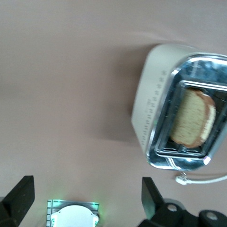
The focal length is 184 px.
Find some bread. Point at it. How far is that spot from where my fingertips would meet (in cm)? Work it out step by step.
Where the fingertips would meet: pixel (90, 180), depth: about 16.4 cm
Bread: pixel (193, 118), depth: about 32.1 cm
Ahead = object depth - fingertip depth = 32.1 - 16.4 = 15.7 cm
Right of the fingertips: about 17.2 cm
Down from the fingertips: about -5.2 cm
Distance = sqrt(ahead^2 + right^2 + down^2) = sqrt(15.7^2 + 17.2^2 + (-5.2)^2) = 23.9 cm
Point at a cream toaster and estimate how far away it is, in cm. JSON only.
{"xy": [150, 104], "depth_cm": 38.2}
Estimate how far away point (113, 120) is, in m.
0.542
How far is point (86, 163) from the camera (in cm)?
60.9
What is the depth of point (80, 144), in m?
0.574
